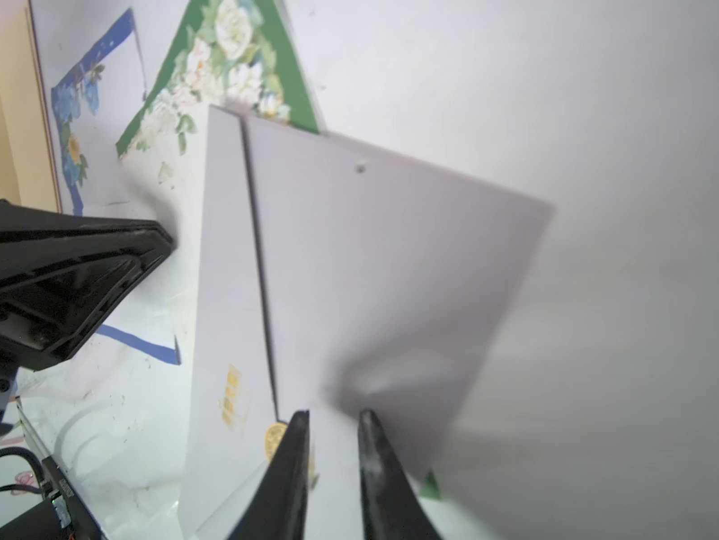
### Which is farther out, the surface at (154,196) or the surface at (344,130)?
surface at (154,196)

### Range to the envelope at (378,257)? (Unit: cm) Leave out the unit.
8.9

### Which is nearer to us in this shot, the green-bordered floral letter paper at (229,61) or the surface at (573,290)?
surface at (573,290)

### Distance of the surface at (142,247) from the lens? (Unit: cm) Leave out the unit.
12.6

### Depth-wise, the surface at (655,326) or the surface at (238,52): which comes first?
surface at (655,326)

